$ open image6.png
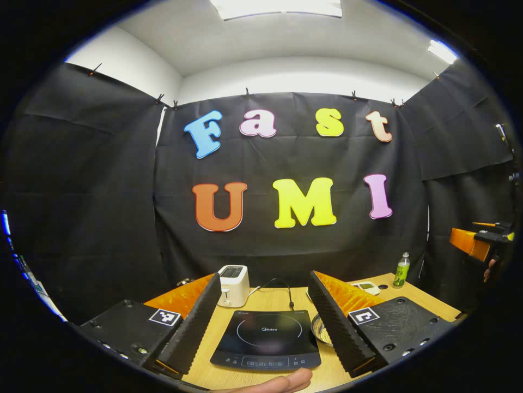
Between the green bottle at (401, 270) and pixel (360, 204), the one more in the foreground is the green bottle at (401, 270).
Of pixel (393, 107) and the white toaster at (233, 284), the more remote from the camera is pixel (393, 107).
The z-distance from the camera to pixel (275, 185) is 97.1 cm.
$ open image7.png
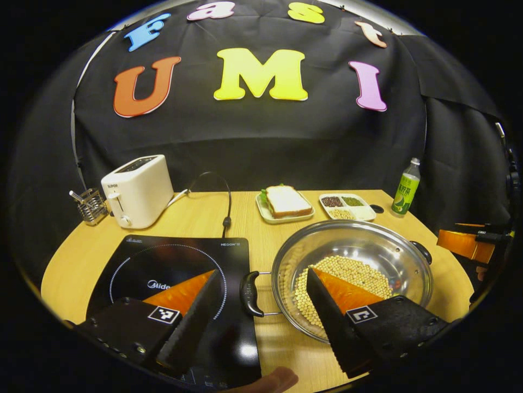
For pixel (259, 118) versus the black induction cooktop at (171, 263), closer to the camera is the black induction cooktop at (171, 263).
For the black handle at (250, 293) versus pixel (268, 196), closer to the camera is the black handle at (250, 293).
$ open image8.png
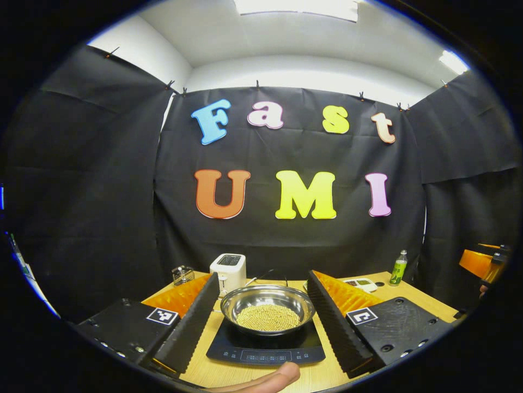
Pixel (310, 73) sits 124.1 cm from the camera.
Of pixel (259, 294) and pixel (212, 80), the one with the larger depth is pixel (212, 80).
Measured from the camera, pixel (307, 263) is 88.7 cm away.
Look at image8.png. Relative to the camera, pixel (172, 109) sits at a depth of 103.5 cm.
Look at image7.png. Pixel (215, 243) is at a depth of 30.9 cm.
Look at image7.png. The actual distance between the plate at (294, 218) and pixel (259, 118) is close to 41.9 cm.
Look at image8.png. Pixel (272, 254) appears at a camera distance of 91.6 cm.
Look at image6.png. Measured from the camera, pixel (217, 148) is 103.6 cm away.
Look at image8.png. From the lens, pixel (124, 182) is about 73.9 cm away.
